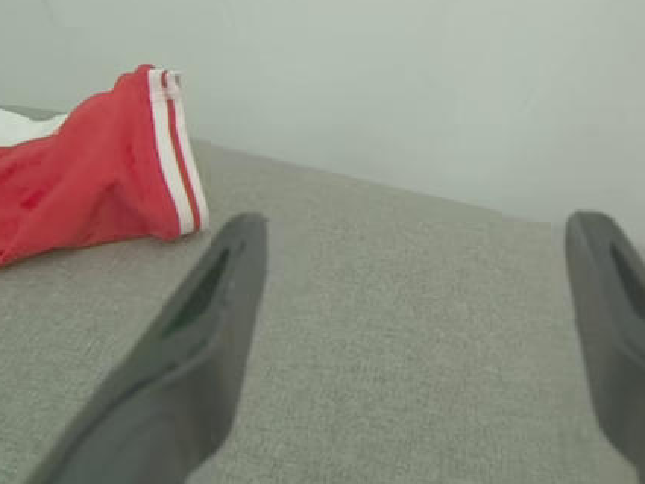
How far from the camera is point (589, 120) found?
2.014 ft

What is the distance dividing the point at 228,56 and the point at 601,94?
321 millimetres

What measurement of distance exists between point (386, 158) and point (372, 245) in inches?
10.40

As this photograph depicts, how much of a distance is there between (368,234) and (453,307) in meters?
0.080

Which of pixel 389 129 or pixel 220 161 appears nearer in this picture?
pixel 220 161

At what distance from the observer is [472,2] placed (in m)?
0.588

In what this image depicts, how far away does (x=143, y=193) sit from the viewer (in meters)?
0.359

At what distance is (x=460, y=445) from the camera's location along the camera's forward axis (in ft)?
0.932

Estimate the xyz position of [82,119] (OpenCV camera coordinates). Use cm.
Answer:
(-11.6, -6.1, 37.4)

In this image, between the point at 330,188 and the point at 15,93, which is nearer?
the point at 330,188

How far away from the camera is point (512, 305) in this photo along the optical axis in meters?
0.373

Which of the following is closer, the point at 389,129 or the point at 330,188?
the point at 330,188

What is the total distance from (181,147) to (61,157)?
0.186 feet

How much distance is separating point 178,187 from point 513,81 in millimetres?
356

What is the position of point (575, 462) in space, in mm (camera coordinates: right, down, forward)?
(100, 87, 284)

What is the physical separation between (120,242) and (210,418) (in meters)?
0.299

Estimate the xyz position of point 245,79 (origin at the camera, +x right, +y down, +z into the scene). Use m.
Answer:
(-0.066, -0.142, 0.649)

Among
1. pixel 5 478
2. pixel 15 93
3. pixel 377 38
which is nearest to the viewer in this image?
pixel 5 478

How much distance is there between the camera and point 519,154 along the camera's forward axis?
63.8 centimetres

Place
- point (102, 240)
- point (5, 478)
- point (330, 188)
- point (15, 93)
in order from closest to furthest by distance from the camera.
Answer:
point (5, 478)
point (102, 240)
point (330, 188)
point (15, 93)

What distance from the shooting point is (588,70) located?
0.596 meters

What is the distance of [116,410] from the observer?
7.9cm

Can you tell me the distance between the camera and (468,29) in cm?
59.8
